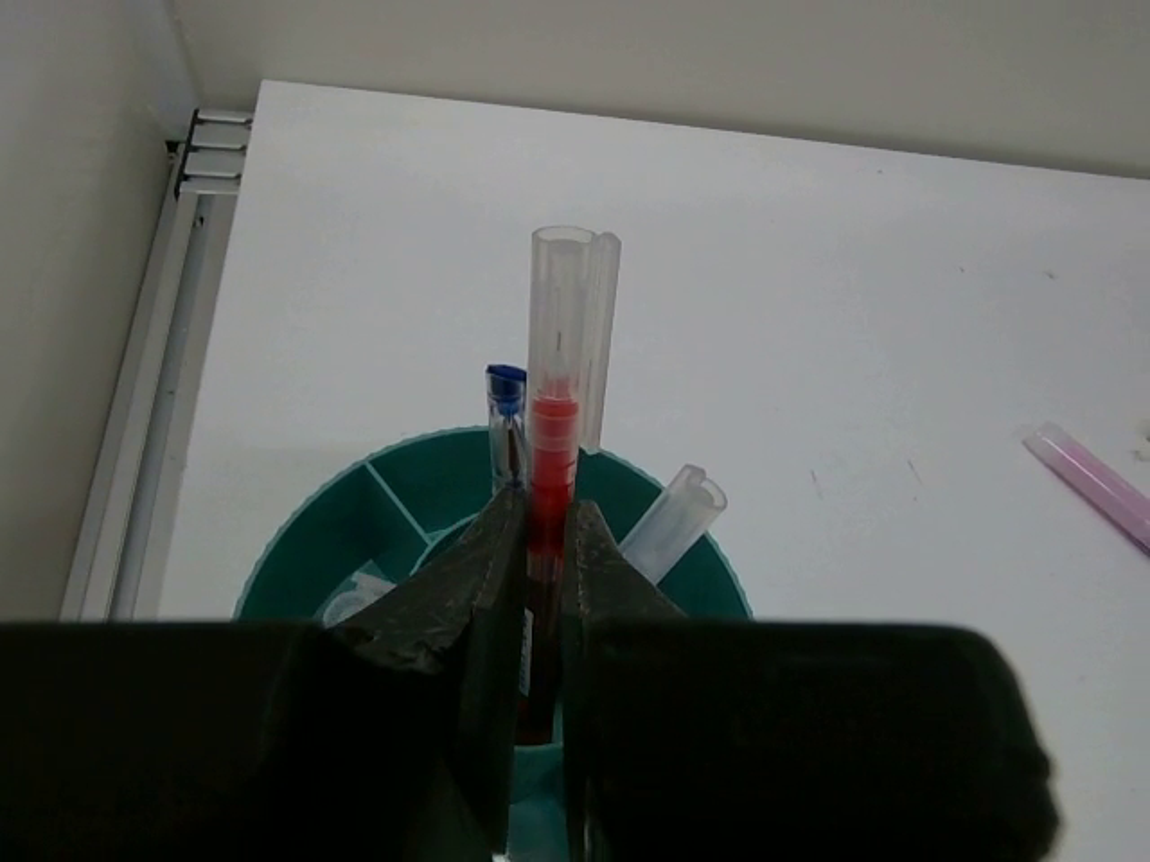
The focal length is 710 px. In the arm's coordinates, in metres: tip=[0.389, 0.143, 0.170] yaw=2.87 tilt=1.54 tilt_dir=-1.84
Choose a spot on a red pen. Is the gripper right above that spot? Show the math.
Red pen: at (552, 395)
Going straight down, the gripper lands at: (546, 516)
Gap right in the picture ≈ -0.004 m
Gap up in the picture ≈ 0.005 m
Picture right, in the arm's axes = (cos(yaw), sin(yaw)) = (cos(2.87), sin(2.87)) = (-0.963, 0.268)
Picture up, in the arm's axes = (-sin(yaw), cos(yaw)) = (-0.268, -0.963)
Move = gap right * picture right + gap up * picture up = -0.004 * (-0.963, 0.268) + 0.005 * (-0.268, -0.963) = (0.003, -0.006) m
Target = tip + move = (0.389, 0.143) + (0.003, -0.006) = (0.392, 0.137) m
Length of the move = sqrt(0.003^2 + (-0.006)^2) = 0.007 m
Lined up (within 0.02 m)? 0.007 < 0.02, so yes
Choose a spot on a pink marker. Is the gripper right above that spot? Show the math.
Pink marker: at (1111, 494)
Going straight down, the gripper lands at: (546, 516)
Gap right in the picture ≈ 0.338 m
Gap up in the picture ≈ 0.143 m
Picture right, in the arm's axes = (cos(yaw), sin(yaw)) = (cos(2.87), sin(2.87)) = (-0.963, 0.268)
Picture up, in the arm's axes = (-sin(yaw), cos(yaw)) = (-0.268, -0.963)
Move = gap right * picture right + gap up * picture up = 0.338 * (-0.963, 0.268) + 0.143 * (-0.268, -0.963) = (-0.364, -0.047) m
Target = tip + move = (0.389, 0.143) + (-0.364, -0.047) = (0.025, 0.096) m
Length of the move = sqrt((-0.364)^2 + (-0.047)^2) = 0.367 m
Lined up (within 0.02 m)? 0.367 >= 0.02, so no
